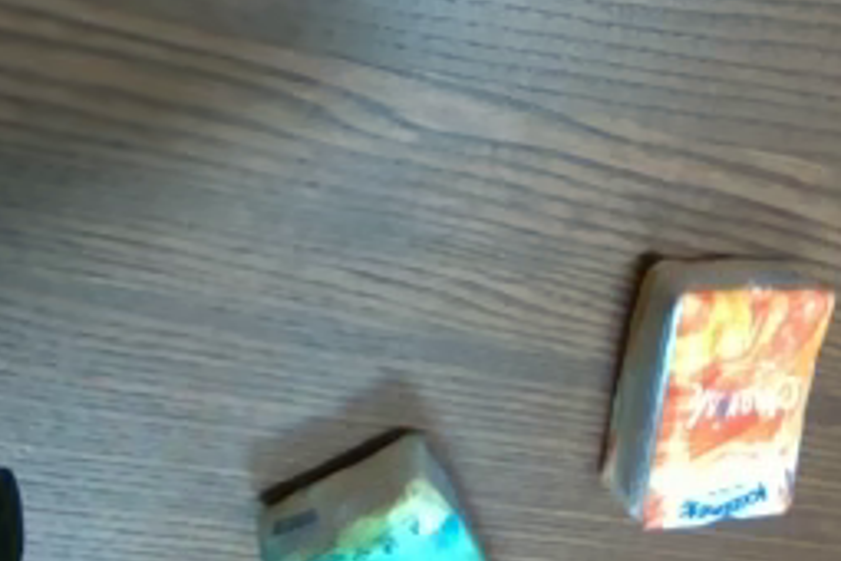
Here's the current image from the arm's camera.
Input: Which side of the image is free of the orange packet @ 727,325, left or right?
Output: left
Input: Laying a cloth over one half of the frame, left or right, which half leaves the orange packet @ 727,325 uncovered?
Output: left
